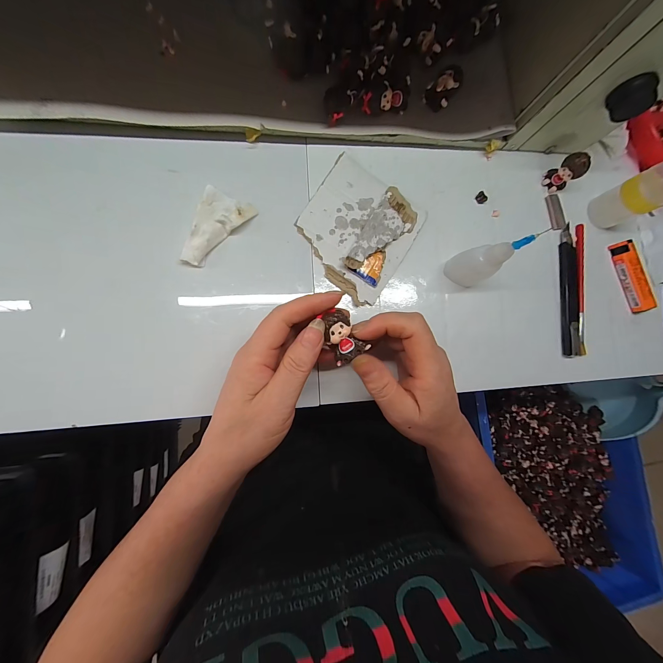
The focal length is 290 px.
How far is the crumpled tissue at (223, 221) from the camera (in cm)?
25.7
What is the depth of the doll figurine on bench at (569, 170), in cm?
31.2
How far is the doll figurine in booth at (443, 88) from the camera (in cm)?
27.8
